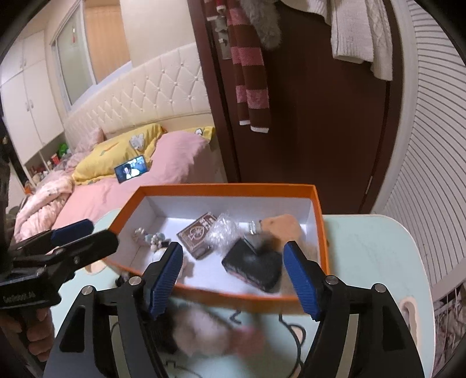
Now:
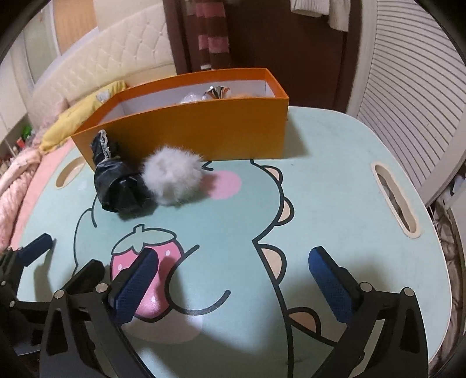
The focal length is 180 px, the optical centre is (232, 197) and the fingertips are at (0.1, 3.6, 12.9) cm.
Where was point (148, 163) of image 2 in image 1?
[178, 321]
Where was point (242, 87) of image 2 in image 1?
[285, 206]
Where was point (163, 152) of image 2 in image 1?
[193, 314]
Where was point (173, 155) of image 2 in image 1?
[202, 321]
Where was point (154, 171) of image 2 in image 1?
[183, 332]
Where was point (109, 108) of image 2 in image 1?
[135, 205]
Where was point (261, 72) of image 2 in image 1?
[307, 190]
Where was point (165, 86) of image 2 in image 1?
[197, 192]
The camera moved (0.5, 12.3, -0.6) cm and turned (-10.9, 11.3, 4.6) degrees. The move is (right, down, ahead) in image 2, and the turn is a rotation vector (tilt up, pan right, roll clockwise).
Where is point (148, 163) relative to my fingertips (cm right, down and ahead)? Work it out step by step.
In image 1: (178, 321)
Lens distortion: too large to triangulate
Estimated depth: about 14.3 cm
Right of the camera: about -7.3 cm
Down from the camera: about -2.9 cm
From the fingertips = (right, down, depth) - fingertips = (-7.3, -2.9, 14.3) - (0.1, 3.6, 12.9) = (-7.4, -6.5, 1.4) cm
Would the fingertips close on that exact spot? no
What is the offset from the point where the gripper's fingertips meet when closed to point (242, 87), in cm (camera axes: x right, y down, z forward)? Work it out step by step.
In image 1: (285, 206)
Lens distortion: too large to triangulate
Estimated depth: about 22.2 cm
Right of the camera: about 1.5 cm
Down from the camera: about -15.7 cm
From the fingertips = (right, down, depth) - fingertips = (1.5, -15.7, 22.2) - (0.1, 3.6, 12.9) = (1.4, -19.3, 9.3) cm
Would the fingertips close on that exact spot? no
